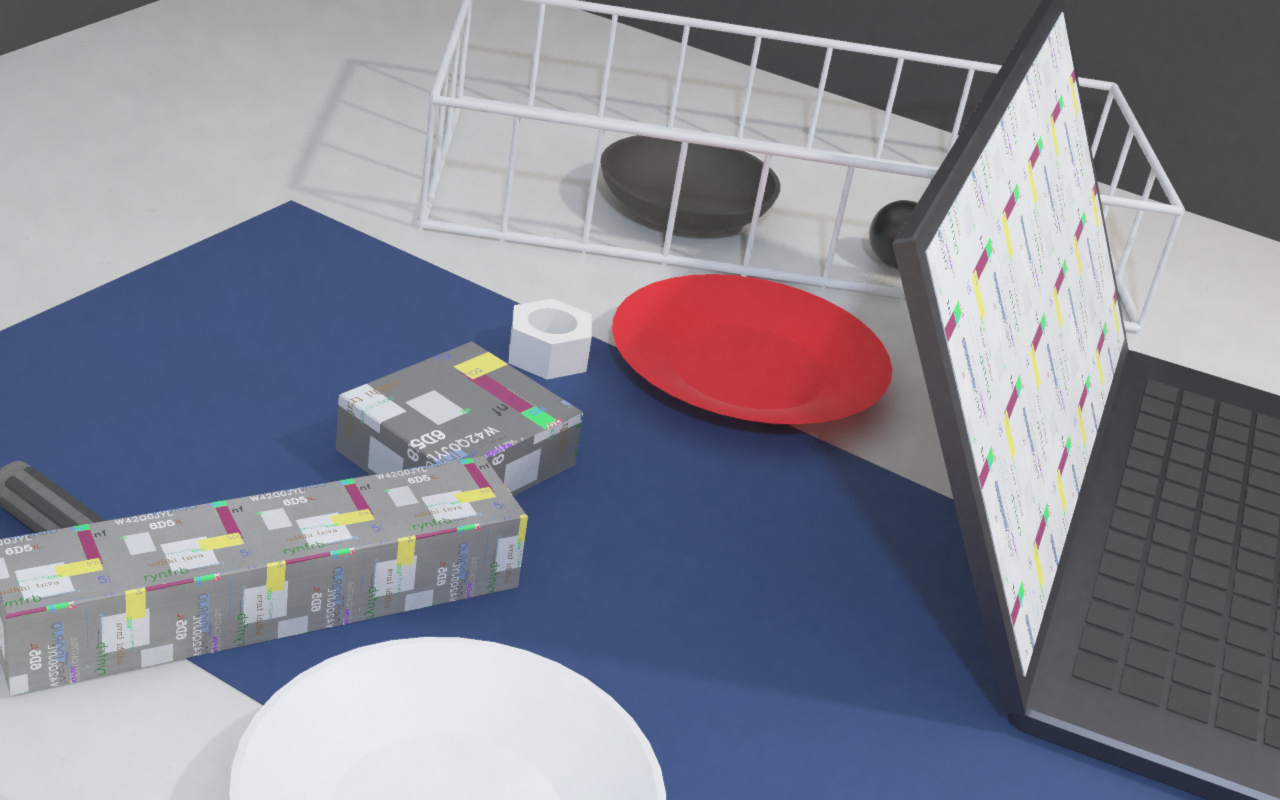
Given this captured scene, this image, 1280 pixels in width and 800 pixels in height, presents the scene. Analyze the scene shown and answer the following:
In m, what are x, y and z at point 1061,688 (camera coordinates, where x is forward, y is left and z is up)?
(0.676, -0.166, -0.114)

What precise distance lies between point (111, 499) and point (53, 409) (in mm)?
72

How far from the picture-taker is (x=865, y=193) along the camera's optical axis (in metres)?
1.075

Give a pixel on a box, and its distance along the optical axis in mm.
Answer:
(251, 570), 626 mm

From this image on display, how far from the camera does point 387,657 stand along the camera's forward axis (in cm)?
62.2

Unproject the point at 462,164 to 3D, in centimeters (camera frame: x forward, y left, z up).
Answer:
(102.4, 10.6, 14.1)

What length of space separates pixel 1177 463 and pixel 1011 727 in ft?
0.726

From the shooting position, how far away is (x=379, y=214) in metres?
0.955

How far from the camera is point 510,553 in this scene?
684 mm

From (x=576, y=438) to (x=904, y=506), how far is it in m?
0.155

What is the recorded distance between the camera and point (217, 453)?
74.4 cm

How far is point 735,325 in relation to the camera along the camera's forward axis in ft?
2.947

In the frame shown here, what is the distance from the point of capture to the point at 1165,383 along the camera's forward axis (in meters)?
0.898

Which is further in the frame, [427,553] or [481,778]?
[427,553]

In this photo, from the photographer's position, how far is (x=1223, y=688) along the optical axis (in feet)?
2.263

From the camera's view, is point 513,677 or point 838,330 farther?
point 838,330

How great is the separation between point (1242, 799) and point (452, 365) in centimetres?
37.6

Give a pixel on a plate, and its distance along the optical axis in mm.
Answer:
[752,349], 880 mm

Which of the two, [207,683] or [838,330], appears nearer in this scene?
[207,683]
